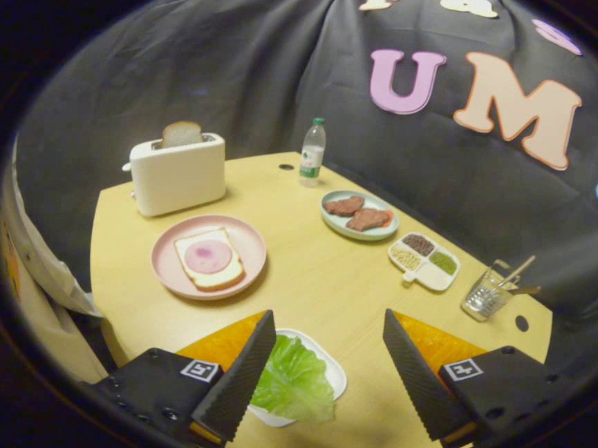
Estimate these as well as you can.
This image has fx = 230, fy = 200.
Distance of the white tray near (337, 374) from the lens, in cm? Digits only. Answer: 23.7
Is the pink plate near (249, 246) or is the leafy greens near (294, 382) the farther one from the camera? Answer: pink plate
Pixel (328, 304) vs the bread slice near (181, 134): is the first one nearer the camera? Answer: Yes.
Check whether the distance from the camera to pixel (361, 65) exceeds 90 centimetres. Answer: No.
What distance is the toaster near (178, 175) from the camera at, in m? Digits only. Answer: 0.433
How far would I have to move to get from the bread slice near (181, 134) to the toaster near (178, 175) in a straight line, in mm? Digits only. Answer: 107
